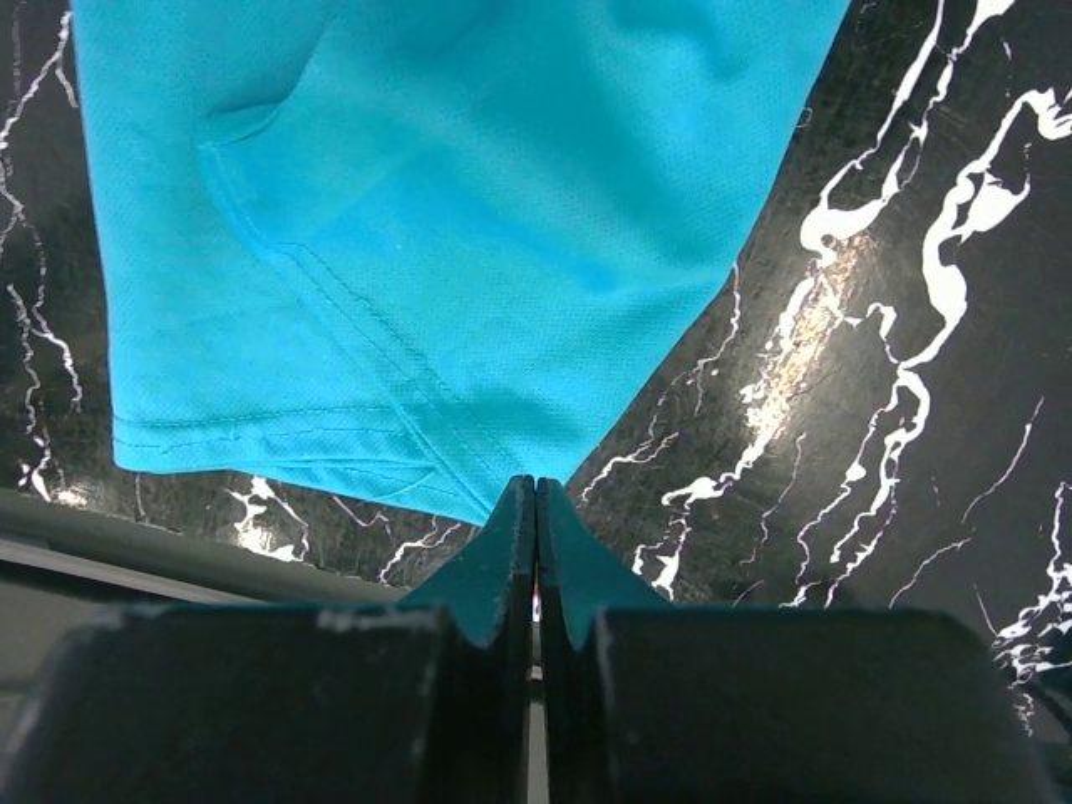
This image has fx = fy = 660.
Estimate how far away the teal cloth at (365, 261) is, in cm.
19.8
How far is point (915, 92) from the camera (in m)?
0.19
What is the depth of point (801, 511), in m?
0.25
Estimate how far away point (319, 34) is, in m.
0.18
